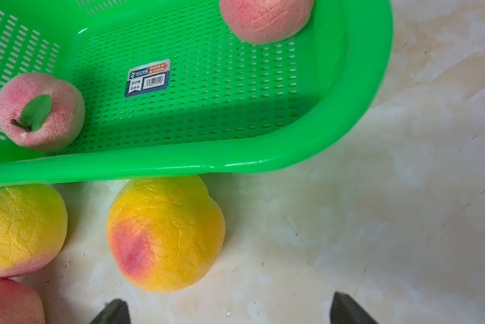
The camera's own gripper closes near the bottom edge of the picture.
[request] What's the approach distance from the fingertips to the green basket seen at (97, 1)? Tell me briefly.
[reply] 0.317 m more.
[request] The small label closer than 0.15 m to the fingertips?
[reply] No
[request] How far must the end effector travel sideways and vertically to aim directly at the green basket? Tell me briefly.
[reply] 0.167 m left and 0.101 m up, then it's aligned.
